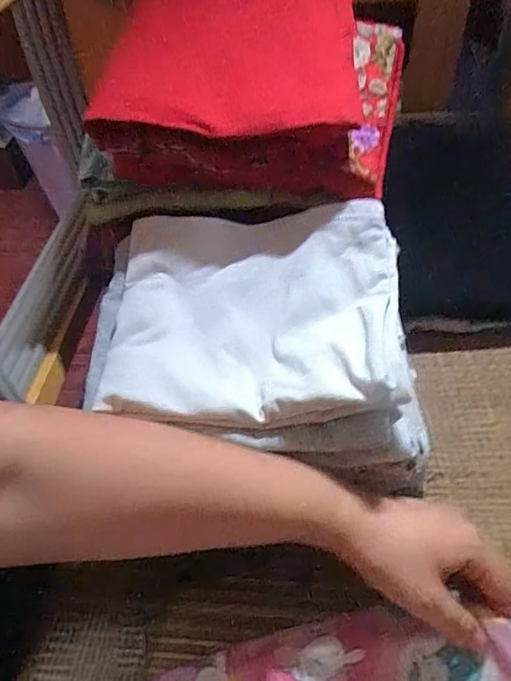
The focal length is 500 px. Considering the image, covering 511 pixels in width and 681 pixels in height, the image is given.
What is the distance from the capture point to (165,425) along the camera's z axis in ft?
1.059

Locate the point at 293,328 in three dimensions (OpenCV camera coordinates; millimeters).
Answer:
(28, -9, 371)

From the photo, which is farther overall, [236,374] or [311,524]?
[236,374]

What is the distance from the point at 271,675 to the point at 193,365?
8.11 inches

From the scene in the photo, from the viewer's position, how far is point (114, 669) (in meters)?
0.353

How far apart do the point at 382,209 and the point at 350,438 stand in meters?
0.180

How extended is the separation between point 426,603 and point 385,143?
0.360 m

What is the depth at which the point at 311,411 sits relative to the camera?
0.326m

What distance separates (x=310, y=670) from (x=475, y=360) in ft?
1.036

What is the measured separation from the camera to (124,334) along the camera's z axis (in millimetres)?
376

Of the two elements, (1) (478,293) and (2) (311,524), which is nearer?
(2) (311,524)

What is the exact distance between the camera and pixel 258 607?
1.245 ft

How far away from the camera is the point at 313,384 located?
12.71 inches

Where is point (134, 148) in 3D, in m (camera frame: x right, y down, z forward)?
(-0.100, -0.159, 0.404)

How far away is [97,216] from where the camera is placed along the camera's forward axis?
46.5 cm

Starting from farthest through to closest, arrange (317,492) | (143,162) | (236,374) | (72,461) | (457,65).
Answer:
1. (457,65)
2. (143,162)
3. (236,374)
4. (317,492)
5. (72,461)

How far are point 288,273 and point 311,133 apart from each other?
0.353 ft

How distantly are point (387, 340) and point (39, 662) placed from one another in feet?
1.044

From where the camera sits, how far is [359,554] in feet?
1.011

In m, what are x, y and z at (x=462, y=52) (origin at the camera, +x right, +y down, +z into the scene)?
(0.254, -0.354, 0.600)

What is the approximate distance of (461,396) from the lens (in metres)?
0.480

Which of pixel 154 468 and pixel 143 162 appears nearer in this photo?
pixel 154 468

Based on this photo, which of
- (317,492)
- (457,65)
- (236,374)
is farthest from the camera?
(457,65)
